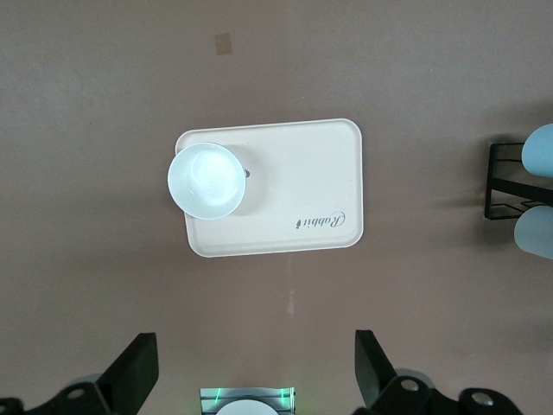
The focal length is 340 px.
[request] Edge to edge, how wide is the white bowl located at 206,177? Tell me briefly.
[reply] 4.6 inches wide.
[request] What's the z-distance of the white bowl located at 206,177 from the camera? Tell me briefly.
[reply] Looks like 21.8 inches.
